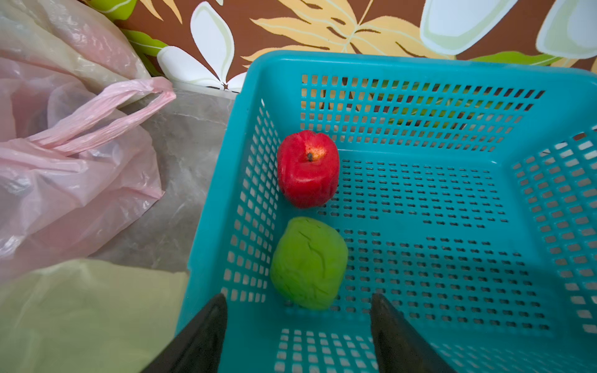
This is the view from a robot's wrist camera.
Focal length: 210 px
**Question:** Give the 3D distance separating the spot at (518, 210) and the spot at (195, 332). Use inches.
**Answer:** The distance is about 13.6 in.

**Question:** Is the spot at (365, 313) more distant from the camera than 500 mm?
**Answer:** No.

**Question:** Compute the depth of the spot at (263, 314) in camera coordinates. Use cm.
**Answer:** The depth is 18.2 cm.

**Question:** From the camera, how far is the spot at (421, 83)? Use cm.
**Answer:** Its depth is about 21.6 cm.

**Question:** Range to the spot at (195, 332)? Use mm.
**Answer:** About 70 mm.

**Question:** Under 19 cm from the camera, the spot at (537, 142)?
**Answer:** No.

